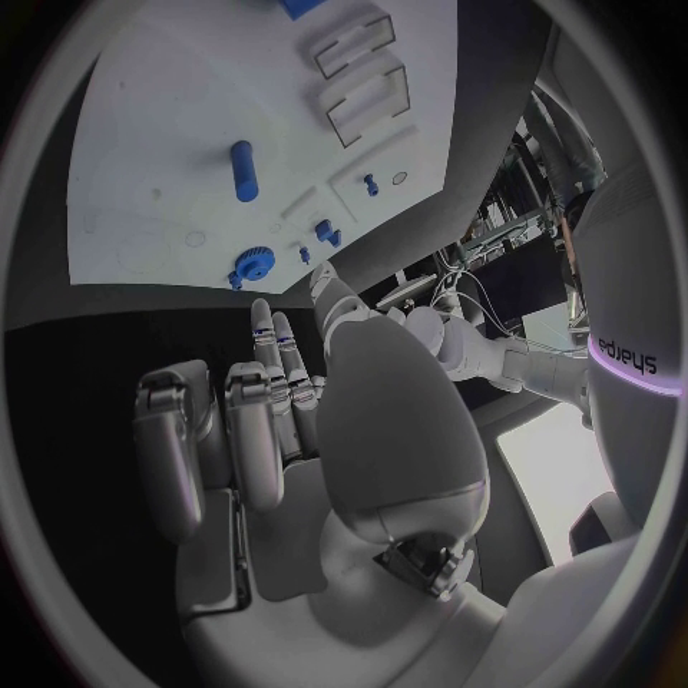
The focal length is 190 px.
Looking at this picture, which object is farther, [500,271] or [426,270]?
[426,270]

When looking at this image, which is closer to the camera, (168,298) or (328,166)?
(328,166)

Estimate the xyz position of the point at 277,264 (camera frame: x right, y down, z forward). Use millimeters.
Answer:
(-105, -109, 308)

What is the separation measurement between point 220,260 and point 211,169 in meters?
0.130

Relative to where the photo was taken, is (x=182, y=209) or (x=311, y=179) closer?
(x=182, y=209)

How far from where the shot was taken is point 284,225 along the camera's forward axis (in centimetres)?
23.0

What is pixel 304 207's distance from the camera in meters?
0.210

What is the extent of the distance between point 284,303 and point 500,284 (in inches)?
53.14

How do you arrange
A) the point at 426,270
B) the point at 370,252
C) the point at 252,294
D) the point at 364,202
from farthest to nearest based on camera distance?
the point at 426,270
the point at 370,252
the point at 252,294
the point at 364,202

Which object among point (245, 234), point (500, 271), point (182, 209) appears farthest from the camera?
point (500, 271)

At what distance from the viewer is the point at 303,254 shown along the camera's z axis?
0.280 metres

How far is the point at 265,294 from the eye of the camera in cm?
40.4

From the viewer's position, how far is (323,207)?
225mm

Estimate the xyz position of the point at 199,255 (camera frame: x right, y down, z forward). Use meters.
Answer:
(-0.172, -0.087, 0.191)

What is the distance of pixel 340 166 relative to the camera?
178 millimetres

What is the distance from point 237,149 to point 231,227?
93mm

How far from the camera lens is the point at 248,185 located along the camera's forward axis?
0.341ft

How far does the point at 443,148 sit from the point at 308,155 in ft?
0.607

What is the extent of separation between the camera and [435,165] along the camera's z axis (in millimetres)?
215

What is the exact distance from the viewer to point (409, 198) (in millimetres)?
278

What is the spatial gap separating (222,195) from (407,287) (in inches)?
65.49

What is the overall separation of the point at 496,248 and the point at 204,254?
176.3 cm

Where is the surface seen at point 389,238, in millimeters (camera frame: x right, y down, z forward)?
(117, -198, 416)
